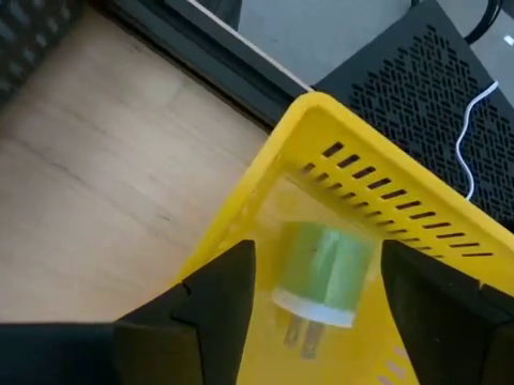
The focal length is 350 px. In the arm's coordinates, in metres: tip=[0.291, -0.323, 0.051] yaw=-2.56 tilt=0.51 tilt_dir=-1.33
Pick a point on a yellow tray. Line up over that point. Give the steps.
Yellow tray: at (331, 176)
Going straight down, the gripper lands at: (301, 249)
Gap right in the image ~ 0.013 m
Gap up in the image ~ 0.029 m
Image right, in the arm's axes = (cos(yaw), sin(yaw)) = (cos(-2.56), sin(-2.56)) = (-0.836, -0.549)
Image up, in the arm's axes = (-sin(yaw), cos(yaw)) = (0.549, -0.836)
Move = gap right * image right + gap up * image up = 0.013 * (-0.836, -0.549) + 0.029 * (0.549, -0.836) = (0.005, -0.031) m
Target = tip + move = (0.291, -0.323) + (0.005, -0.031) = (0.296, -0.354) m
Distance to move = sqrt(0.005**2 + (-0.031)**2) = 0.031 m
Already lined up (within 0.02 m)? 0.031 >= 0.02, so no
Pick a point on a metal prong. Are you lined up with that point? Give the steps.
Metal prong: at (312, 338)
Going straight down, the gripper lands at: (301, 249)
Gap right in the image ~ 0.009 m
Gap up in the image ~ -0.038 m
Image right, in the arm's axes = (cos(yaw), sin(yaw)) = (cos(-2.56), sin(-2.56)) = (-0.836, -0.549)
Image up, in the arm's axes = (-sin(yaw), cos(yaw)) = (0.549, -0.836)
Move = gap right * image right + gap up * image up = 0.009 * (-0.836, -0.549) + (-0.038) * (0.549, -0.836) = (-0.028, 0.027) m
Target = tip + move = (0.291, -0.323) + (-0.028, 0.027) = (0.263, -0.296) m
Distance to move = sqrt((-0.028)**2 + 0.027**2) = 0.039 m
Lined up (within 0.02 m)? 0.039 >= 0.02, so no
